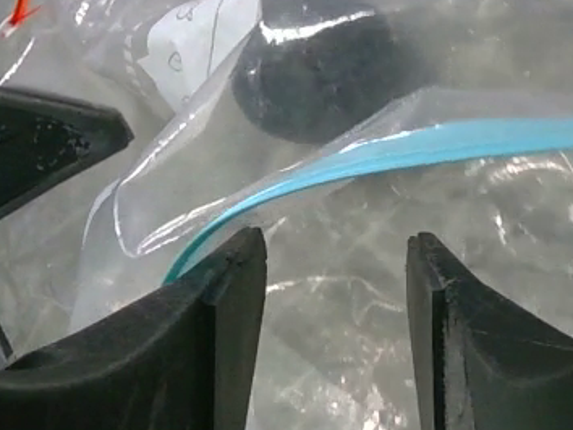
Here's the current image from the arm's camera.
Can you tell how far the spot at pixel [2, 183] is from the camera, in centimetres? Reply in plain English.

In this image, the depth of the spot at pixel [2, 183] is roughly 22.6 cm.

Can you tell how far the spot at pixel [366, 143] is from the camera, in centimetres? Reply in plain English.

In this image, the depth of the spot at pixel [366, 143] is roughly 24.7 cm.

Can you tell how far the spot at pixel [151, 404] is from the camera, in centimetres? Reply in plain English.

In this image, the depth of the spot at pixel [151, 404] is roughly 7.6 cm.

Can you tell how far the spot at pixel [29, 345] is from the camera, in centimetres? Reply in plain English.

In this image, the depth of the spot at pixel [29, 345] is roughly 40.1 cm.

